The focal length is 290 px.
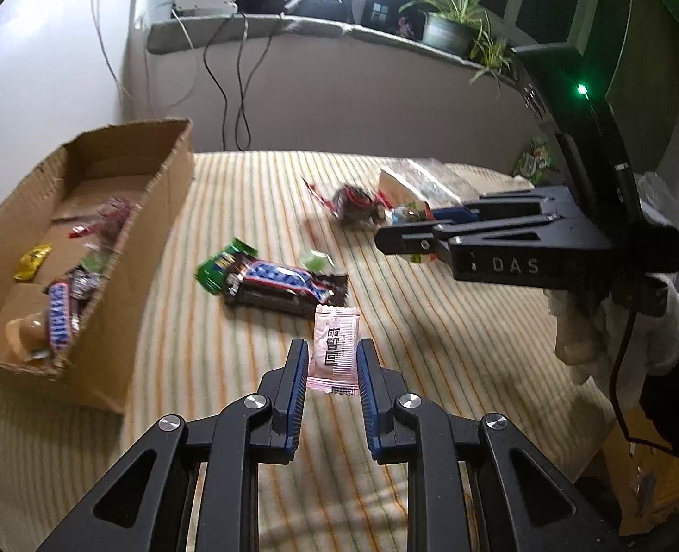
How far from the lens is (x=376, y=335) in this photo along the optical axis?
179mm

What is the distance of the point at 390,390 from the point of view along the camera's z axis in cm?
8.7

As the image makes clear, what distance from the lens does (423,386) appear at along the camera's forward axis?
0.160 m

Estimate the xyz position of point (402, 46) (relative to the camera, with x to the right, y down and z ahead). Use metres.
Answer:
(0.147, -0.522, 0.482)

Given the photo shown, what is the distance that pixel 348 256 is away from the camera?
0.226 meters

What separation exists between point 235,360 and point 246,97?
0.574m

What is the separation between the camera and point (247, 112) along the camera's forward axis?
52.9 centimetres

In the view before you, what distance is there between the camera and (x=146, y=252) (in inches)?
5.82

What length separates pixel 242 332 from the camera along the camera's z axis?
16.1 cm

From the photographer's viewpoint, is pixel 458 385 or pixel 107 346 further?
pixel 458 385

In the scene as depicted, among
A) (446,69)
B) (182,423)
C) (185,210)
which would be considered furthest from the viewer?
(446,69)

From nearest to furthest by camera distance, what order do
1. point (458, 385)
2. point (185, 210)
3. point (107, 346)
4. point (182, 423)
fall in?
point (182, 423) → point (107, 346) → point (458, 385) → point (185, 210)

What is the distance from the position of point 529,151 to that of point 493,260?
0.997 m

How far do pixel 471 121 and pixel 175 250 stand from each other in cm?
81.2

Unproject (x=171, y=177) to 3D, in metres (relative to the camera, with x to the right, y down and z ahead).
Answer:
(-0.124, -0.073, 0.177)

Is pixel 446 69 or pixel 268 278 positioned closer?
pixel 268 278

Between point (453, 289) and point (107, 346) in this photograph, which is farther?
point (453, 289)

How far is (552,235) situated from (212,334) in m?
0.181

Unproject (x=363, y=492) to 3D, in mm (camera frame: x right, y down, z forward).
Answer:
(12, 108, 112)

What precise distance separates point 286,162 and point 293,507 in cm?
32.0

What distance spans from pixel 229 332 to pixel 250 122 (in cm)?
55.8

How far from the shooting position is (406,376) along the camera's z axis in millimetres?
163

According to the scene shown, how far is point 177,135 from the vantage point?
8.86 inches
